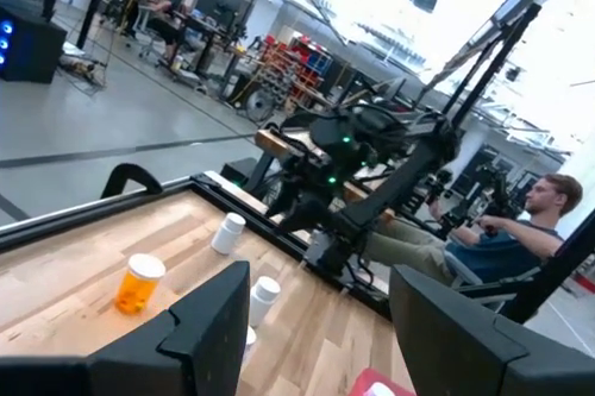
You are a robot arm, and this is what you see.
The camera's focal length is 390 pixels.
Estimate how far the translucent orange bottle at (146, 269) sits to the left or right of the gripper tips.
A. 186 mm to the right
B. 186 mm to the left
B
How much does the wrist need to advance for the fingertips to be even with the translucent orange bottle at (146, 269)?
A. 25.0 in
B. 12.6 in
B
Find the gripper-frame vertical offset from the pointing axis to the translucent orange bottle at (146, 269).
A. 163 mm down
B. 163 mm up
A
